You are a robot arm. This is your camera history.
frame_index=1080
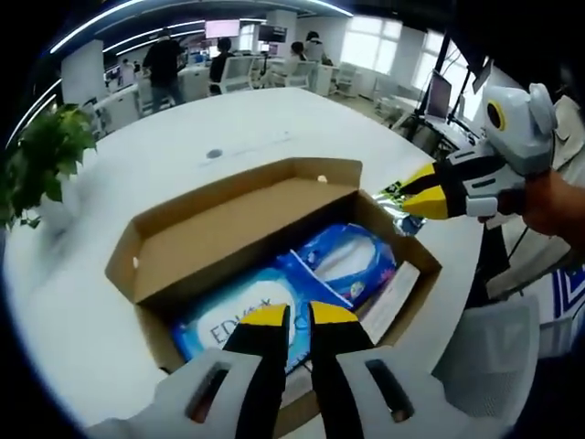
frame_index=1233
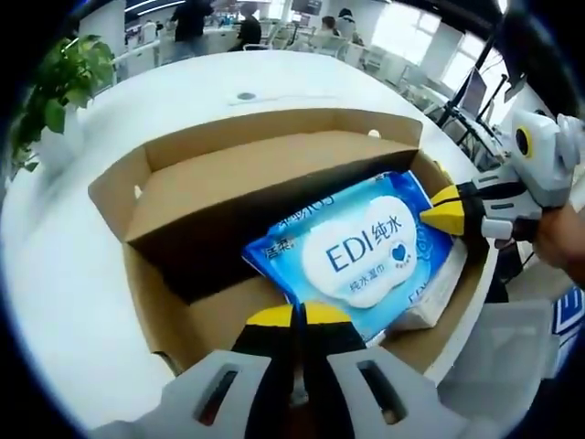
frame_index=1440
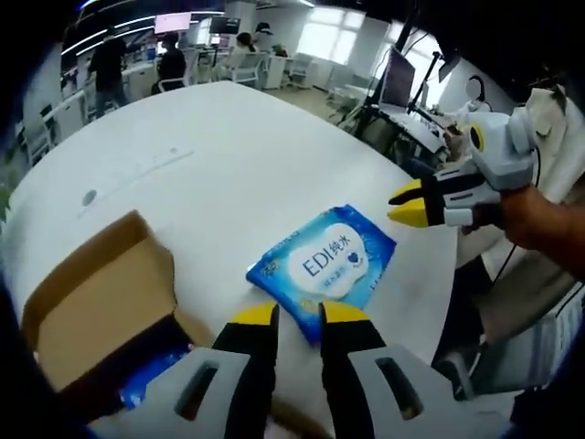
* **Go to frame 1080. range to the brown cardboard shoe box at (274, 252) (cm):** 21
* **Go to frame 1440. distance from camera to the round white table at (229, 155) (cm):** 35
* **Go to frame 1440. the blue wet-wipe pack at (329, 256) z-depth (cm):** 21
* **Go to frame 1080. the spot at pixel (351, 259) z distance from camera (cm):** 22
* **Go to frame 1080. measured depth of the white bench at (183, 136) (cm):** 46
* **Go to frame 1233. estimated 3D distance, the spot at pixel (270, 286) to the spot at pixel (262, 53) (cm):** 93
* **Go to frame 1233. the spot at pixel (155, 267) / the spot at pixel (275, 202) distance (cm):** 10
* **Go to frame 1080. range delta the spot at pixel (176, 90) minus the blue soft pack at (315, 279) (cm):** 155
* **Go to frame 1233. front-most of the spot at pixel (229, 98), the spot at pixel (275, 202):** spot at pixel (275, 202)
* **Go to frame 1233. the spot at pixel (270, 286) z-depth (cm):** 17
